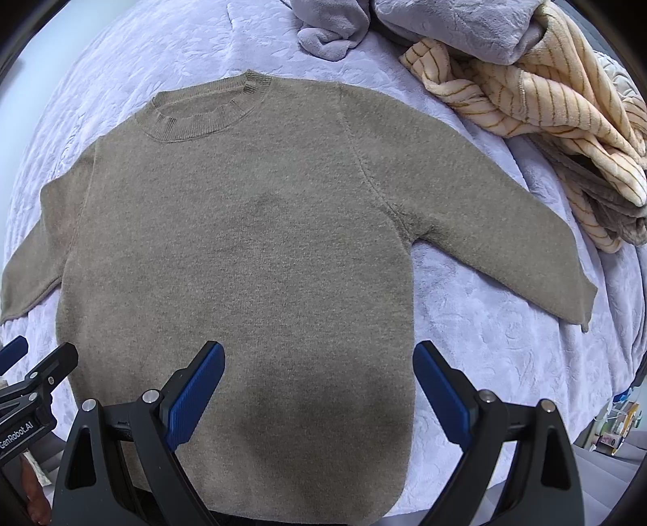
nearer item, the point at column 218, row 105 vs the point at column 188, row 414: The point at column 188, row 414
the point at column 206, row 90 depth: 0.18 meters
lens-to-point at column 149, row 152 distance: 0.17 meters
